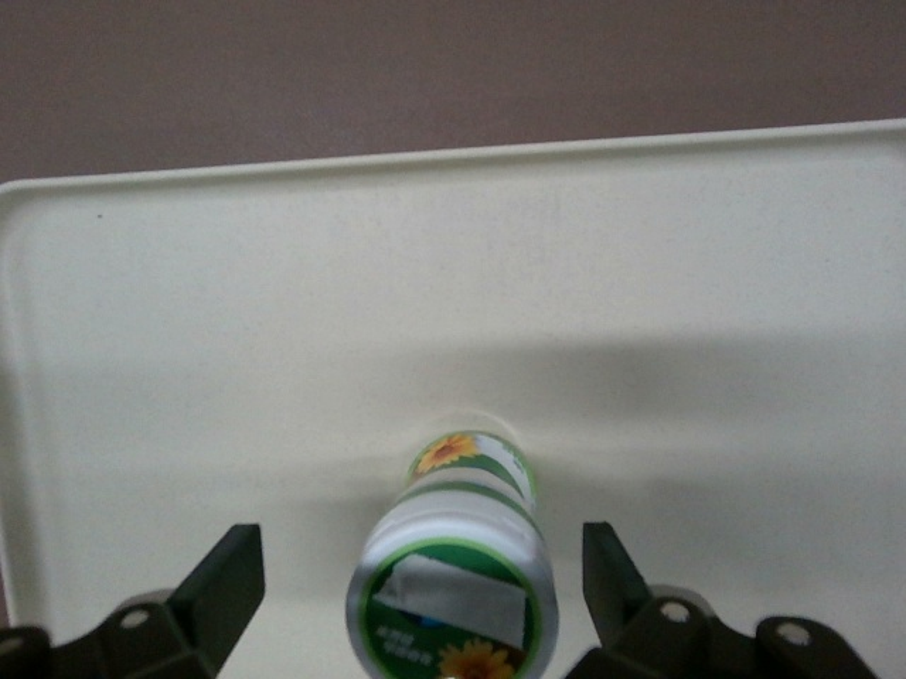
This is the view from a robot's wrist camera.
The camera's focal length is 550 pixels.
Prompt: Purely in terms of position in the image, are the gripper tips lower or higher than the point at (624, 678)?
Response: Higher

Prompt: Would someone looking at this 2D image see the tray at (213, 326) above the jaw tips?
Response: Yes

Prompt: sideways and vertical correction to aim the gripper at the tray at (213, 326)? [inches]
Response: Left: 3.5 inches / up: 2.0 inches

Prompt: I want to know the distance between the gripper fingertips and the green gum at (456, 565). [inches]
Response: ~1.0 inches

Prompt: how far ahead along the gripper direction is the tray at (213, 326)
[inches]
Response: ~2.7 inches

